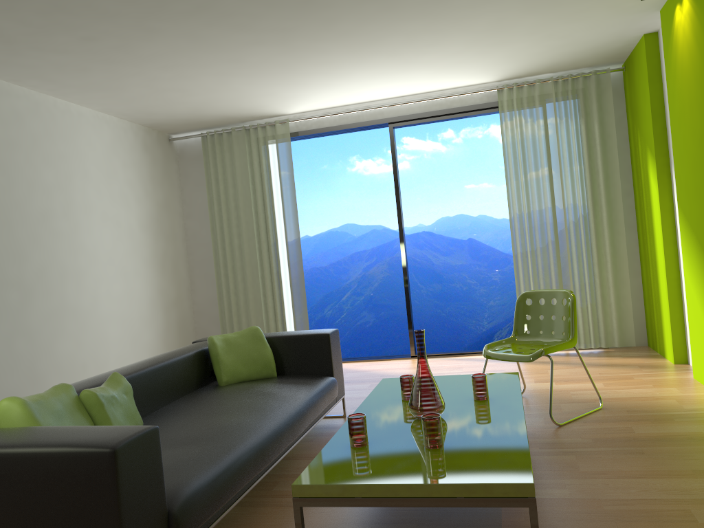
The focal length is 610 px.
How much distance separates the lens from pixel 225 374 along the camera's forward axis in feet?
12.6

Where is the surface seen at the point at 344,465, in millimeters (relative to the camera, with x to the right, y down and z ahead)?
(-27, 741, 2248)

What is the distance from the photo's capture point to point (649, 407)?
12.4 feet

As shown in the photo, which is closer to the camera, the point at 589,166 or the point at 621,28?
the point at 621,28

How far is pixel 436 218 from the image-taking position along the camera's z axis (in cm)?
1230

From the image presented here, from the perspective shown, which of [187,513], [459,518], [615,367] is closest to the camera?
[187,513]

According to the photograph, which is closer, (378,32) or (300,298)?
(378,32)

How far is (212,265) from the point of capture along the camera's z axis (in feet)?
22.2

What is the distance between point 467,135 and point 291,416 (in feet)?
32.6

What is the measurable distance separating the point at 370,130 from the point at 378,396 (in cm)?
977

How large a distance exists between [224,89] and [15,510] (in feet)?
13.3

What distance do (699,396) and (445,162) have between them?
882 centimetres

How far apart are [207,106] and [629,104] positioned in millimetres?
3883

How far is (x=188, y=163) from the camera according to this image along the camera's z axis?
22.2ft

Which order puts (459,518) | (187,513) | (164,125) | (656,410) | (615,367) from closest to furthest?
1. (187,513)
2. (459,518)
3. (656,410)
4. (615,367)
5. (164,125)

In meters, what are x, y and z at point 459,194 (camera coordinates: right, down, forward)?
(2.15, -1.38, 12.20)

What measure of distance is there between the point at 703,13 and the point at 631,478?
2.64 m

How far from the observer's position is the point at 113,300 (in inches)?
215

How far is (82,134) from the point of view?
5.27 m

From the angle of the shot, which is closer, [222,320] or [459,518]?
[459,518]

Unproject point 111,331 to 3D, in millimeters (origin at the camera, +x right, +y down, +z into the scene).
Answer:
(-2129, 600, 5401)

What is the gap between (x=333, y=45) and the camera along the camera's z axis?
14.4 feet

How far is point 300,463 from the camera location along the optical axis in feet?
11.0
